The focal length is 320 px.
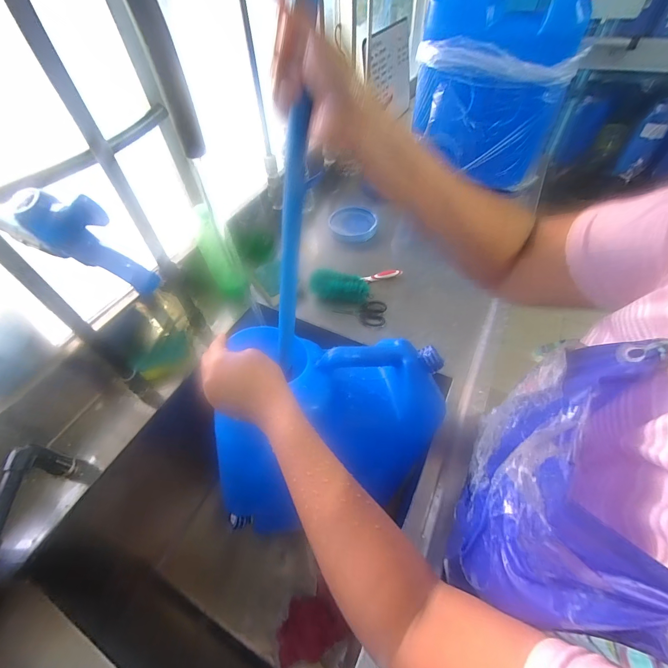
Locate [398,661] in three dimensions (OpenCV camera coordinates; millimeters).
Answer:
(43, 218, 215)

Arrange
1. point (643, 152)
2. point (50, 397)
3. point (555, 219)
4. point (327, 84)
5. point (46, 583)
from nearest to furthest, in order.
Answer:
point (327, 84)
point (555, 219)
point (46, 583)
point (50, 397)
point (643, 152)

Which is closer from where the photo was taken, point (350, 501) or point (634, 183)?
point (350, 501)

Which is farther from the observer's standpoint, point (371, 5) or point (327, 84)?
point (371, 5)

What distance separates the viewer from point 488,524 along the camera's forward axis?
249 millimetres

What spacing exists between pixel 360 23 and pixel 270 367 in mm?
1195

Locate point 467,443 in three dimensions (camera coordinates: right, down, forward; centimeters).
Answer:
(20.1, 16.5, 48.7)

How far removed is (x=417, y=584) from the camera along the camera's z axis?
24.4cm

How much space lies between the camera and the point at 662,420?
178 millimetres

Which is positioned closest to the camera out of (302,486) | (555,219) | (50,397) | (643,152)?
(302,486)

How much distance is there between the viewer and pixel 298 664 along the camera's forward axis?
0.590 meters

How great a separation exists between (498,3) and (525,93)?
17.6 cm

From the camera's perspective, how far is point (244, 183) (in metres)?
0.885

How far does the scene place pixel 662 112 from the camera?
1812mm

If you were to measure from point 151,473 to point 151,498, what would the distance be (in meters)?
0.053

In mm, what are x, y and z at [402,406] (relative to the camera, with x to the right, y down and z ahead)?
(97, 102, 455)

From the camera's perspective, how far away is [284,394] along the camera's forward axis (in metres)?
0.331

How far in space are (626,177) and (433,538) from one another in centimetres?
262.8

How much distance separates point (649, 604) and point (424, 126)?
3.133ft

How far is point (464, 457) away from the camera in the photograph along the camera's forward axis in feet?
1.568

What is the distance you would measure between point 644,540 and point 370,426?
0.303 m

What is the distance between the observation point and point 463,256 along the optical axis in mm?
322

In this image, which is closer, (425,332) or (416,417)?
(416,417)
